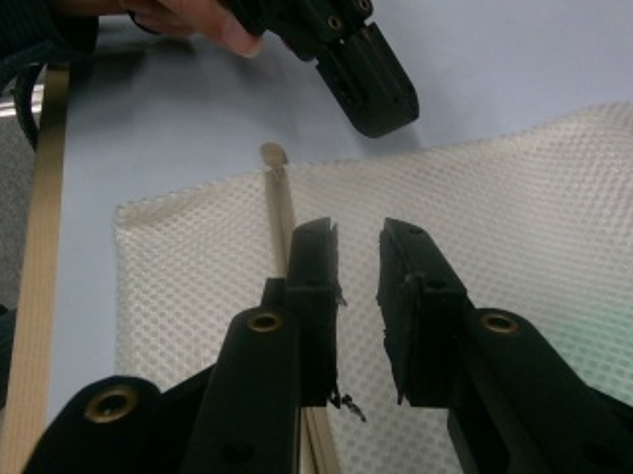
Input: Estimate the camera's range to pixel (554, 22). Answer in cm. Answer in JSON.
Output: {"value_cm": 26.5}
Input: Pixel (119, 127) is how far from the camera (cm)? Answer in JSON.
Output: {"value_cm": 22.8}
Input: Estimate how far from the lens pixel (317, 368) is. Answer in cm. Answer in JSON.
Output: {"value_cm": 7.9}
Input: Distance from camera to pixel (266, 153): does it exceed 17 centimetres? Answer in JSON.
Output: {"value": true}
